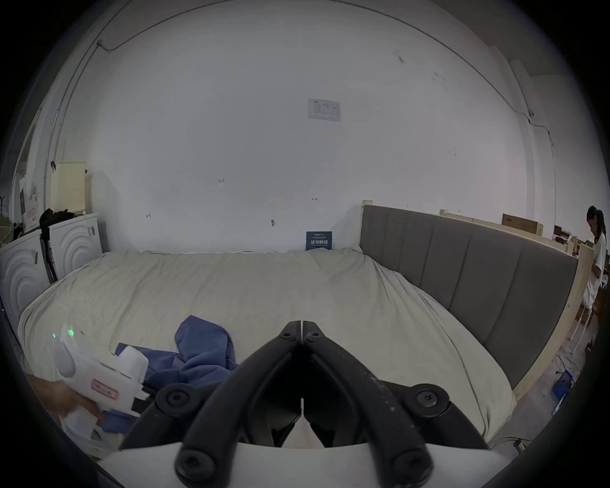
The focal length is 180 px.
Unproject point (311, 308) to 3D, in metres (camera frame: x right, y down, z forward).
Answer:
(0.018, 0.193, 0.527)

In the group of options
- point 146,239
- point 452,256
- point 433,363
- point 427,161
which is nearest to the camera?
point 433,363

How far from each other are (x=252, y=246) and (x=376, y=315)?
0.91 meters

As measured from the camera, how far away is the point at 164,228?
1.04 m

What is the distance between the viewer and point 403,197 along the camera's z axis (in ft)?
3.99

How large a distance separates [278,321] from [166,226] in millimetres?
1138

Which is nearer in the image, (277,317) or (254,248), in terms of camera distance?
(277,317)

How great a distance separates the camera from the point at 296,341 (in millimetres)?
83

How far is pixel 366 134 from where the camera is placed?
1068 millimetres

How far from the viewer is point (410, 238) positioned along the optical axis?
63.0 cm

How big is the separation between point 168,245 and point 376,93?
192.4 centimetres

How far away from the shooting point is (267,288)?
0.64 metres

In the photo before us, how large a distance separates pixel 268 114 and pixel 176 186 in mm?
779

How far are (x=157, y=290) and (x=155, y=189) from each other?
874mm

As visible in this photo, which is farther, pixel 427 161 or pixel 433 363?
pixel 427 161

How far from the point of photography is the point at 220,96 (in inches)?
34.00

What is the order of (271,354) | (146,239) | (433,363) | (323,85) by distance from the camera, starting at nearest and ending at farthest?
(271,354) < (433,363) < (323,85) < (146,239)

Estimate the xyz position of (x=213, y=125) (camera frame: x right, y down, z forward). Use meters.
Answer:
(-0.600, -0.786, 0.919)

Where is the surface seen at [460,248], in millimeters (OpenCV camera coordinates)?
(439, 12, 387)

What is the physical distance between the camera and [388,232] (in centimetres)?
79.6

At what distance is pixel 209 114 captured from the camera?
892 millimetres

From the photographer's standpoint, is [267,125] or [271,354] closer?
[271,354]

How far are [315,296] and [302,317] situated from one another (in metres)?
0.12
